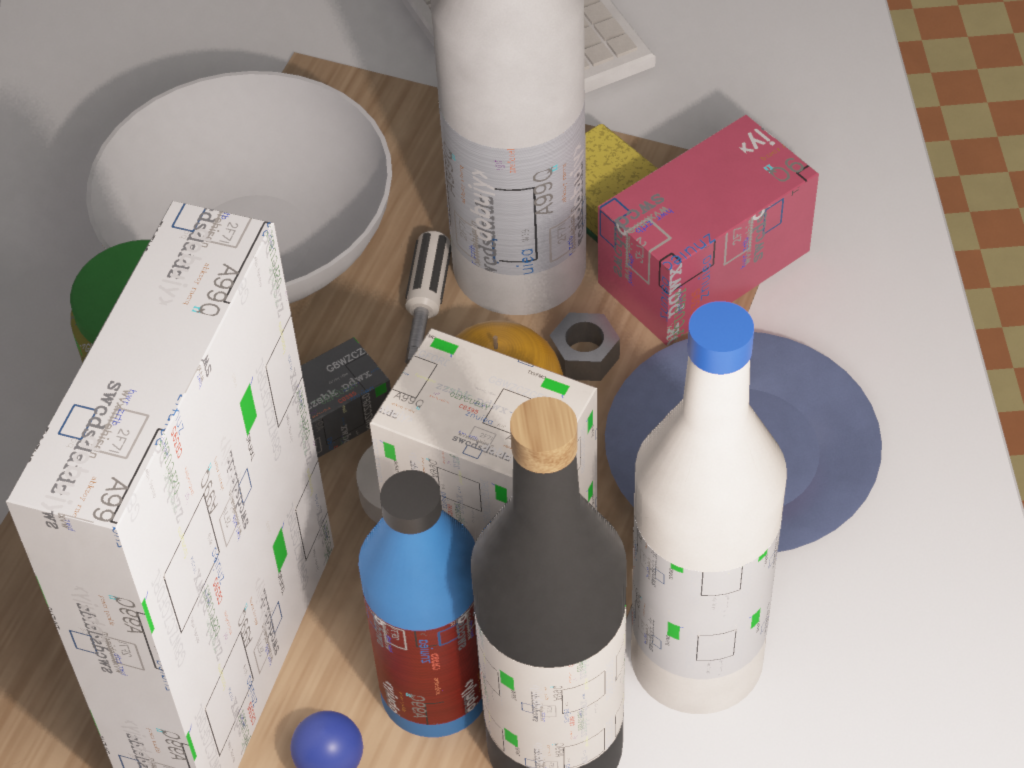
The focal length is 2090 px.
- The bottle at (422, 609) is how far from the camera?
[A] 1.06 meters [B] 0.73 meters [C] 0.50 meters [D] 0.35 meters
- [A]
- I need to know: is the bowl at (250, 168) over 0.6 meters from the camera?
[A] Yes [B] No
- [A]
- the depth at the nut at (585, 332)?
[A] 6.40 meters [B] 2.92 meters [C] 1.33 meters
- [C]
- Farther one, the spot at (797, 87) or the spot at (138, 419)?
[A] the spot at (138, 419) [B] the spot at (797, 87)
- [B]
- Checking: how far is the spot at (738, 283) from my camera right now?
[A] 2.84 meters [B] 1.34 meters [C] 0.63 meters [D] 6.00 meters
- [B]
- From this vantage point, how far off is the spot at (279, 77)?
[A] 0.83 meters [B] 1.40 meters
- [B]
- How far away does the spot at (518, 189) sit from the point where this was shot?
[A] 1.26 meters [B] 0.58 meters [C] 0.85 meters
- [A]
